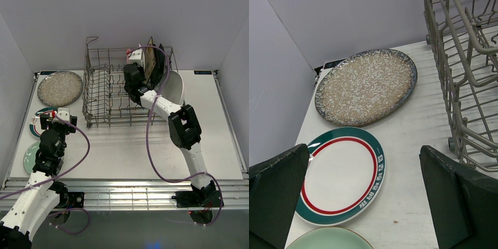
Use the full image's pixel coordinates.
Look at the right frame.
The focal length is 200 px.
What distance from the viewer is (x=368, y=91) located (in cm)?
51.9

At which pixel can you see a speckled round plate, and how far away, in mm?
[367,86], 533 mm

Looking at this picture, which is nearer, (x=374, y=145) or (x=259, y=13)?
(x=374, y=145)

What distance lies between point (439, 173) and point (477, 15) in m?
0.573

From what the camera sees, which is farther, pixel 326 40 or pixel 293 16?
pixel 326 40

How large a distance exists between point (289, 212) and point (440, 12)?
0.579m

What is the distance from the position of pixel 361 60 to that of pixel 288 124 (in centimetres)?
27.9

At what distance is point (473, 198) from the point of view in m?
0.072

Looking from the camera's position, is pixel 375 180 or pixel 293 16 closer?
pixel 375 180

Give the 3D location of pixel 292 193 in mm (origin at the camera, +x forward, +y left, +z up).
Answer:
(121, 49, -42)

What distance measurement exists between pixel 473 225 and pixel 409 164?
0.304 m

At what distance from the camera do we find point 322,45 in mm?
633

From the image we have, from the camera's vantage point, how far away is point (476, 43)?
16.6 centimetres

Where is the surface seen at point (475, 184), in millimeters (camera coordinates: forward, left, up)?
(73, -37, -22)

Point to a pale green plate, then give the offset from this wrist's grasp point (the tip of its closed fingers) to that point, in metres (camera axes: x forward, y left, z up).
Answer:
[329,239], offset (0.165, 0.061, -0.163)

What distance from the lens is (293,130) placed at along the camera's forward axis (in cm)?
54.9

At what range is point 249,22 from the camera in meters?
0.455

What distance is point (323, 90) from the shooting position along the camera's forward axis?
0.564 m

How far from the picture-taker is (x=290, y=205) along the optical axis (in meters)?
0.117
